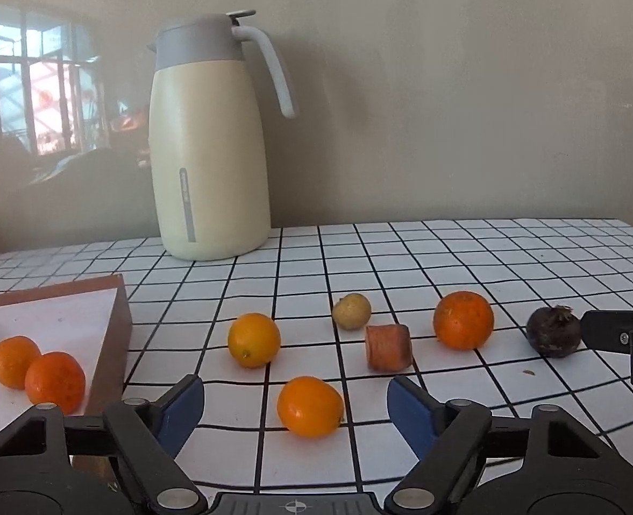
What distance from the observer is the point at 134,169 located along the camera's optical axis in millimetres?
539

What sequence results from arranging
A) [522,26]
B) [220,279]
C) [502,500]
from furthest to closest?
[522,26]
[220,279]
[502,500]

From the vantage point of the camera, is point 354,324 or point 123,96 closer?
point 354,324

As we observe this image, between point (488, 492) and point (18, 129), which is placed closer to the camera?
point (488, 492)

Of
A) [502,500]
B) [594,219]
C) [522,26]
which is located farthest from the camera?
[594,219]

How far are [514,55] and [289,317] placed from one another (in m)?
0.51

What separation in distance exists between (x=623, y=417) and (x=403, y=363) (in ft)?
0.49

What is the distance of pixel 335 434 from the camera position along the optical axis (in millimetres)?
197

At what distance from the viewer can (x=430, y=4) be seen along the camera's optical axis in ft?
1.55

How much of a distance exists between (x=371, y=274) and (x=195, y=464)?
255mm

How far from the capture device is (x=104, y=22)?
18.08 inches

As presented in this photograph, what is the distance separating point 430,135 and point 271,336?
1.350 feet

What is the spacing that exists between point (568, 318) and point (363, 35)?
0.44 m

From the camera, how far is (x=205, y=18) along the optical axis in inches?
14.19

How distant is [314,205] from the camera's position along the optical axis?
567mm

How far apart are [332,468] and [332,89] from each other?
0.47 meters

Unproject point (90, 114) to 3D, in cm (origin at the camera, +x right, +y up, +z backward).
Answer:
(-33.3, 22.0, -50.7)

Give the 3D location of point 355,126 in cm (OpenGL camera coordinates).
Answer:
(5.4, 18.0, -53.2)

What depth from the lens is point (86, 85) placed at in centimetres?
49.0

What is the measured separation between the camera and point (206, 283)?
0.39 meters

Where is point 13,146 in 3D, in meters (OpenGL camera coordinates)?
(-0.495, 0.196, -0.509)

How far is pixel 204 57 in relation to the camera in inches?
14.71

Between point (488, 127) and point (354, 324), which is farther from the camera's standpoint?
point (488, 127)
